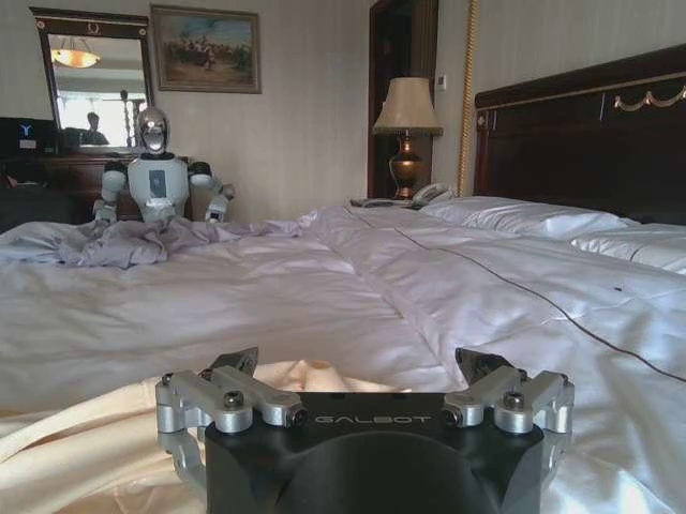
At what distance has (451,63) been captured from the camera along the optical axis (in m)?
2.476

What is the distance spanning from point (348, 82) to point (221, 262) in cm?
305.9

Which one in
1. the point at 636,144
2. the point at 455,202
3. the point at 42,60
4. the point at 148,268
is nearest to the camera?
the point at 148,268

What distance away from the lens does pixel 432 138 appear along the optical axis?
2758 millimetres

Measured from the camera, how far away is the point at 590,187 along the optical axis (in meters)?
1.582

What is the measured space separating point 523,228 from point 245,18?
299.6 cm

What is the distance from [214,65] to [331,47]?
99.7cm

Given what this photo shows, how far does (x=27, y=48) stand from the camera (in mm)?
2967

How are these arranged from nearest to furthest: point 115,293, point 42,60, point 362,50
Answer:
point 115,293, point 42,60, point 362,50

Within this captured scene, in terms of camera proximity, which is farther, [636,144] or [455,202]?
[455,202]

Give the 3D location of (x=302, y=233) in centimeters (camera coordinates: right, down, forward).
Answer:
(-13.2, -9.7, 157.7)

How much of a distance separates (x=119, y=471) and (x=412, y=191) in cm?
250.1

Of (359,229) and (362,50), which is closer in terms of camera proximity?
(359,229)

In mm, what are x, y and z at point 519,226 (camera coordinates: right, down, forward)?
(618, -114, 1427)

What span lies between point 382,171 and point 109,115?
2.278m

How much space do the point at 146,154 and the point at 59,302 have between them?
5.066 ft

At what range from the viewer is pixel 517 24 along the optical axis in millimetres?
1937

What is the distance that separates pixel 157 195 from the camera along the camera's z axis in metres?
2.099

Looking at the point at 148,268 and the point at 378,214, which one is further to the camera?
the point at 378,214

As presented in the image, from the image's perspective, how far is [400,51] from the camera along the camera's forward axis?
3.605 metres

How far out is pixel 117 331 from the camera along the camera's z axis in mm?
686

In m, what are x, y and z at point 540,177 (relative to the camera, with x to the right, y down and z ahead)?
(0.881, -0.360, 1.816)

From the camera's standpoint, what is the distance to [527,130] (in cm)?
185.4
